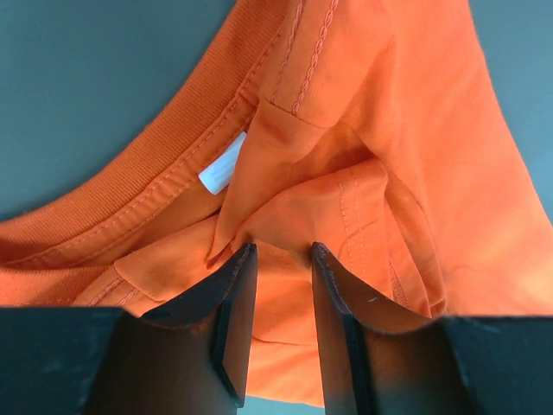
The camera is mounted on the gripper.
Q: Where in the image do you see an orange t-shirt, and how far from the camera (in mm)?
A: (346, 130), 136 millimeters
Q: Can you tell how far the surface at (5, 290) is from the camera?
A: 116 millimeters
